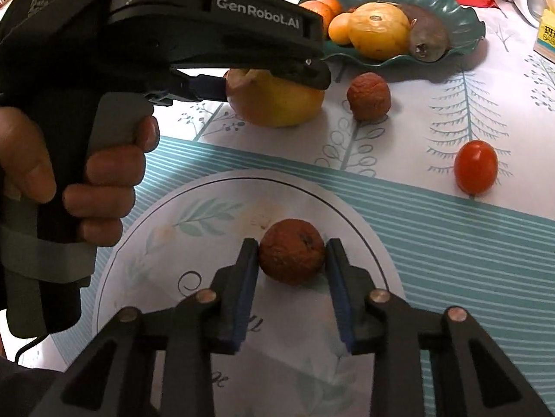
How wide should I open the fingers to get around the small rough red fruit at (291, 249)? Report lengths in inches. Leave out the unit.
1.2
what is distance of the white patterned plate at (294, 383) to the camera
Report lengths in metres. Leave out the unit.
0.095
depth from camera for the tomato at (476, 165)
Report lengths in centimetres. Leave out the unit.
11.2
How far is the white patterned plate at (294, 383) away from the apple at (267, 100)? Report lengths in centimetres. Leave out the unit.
15.7
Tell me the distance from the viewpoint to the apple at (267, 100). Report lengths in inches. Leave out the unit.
6.2
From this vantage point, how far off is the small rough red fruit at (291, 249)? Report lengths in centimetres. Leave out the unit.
10.8
